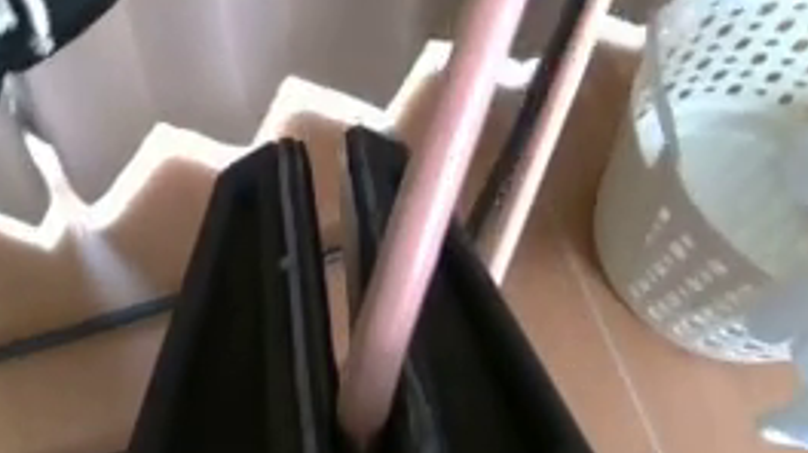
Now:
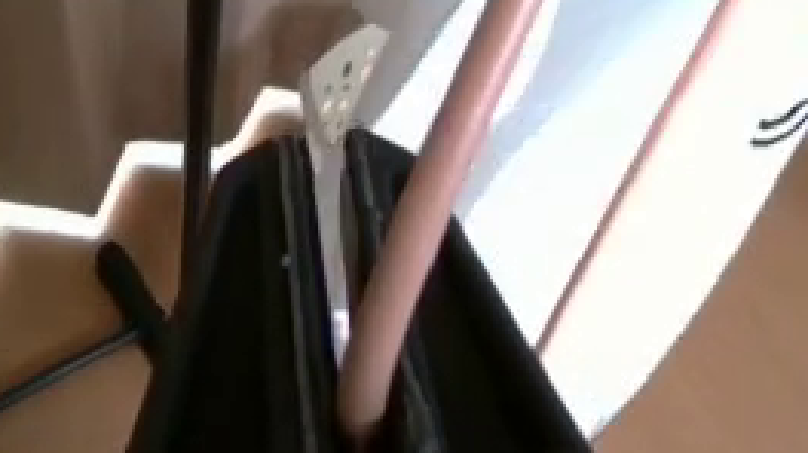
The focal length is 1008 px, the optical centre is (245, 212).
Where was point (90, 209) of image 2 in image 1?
[381, 101]
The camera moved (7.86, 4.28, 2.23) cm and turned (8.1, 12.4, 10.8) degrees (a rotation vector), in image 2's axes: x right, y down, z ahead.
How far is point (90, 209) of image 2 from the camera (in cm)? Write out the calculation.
Same point in image 1: (381, 101)
Lens distortion: small
With the camera's turn undone = (381, 101) rotated by (-8.1, -12.4, -10.8) degrees = (153, 241)
Shift in x = 153 - 90 = 63 px
Pixels from centre = 153 - 245 = -92 px
Depth = (focal length * move right - pixels from centre * move ahead) / shift = (1008 * 7.86 - (-92) * 2.23) / 63 = (7922.88 - (-205.16)) / 63 = 8128.04 / 63 = 129.0 cm
